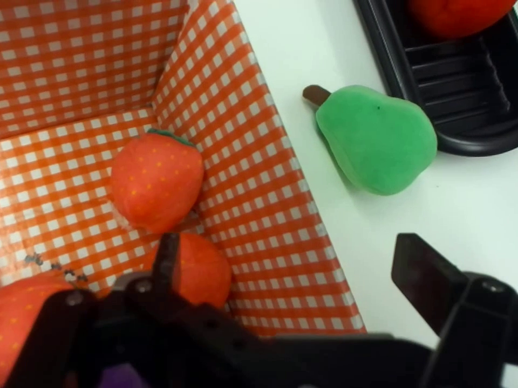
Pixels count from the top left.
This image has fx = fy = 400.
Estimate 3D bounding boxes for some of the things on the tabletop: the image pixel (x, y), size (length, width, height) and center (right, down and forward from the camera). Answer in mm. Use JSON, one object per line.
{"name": "green plush pear", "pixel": [381, 143], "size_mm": [89, 47, 59], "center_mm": [71, -42, 286]}

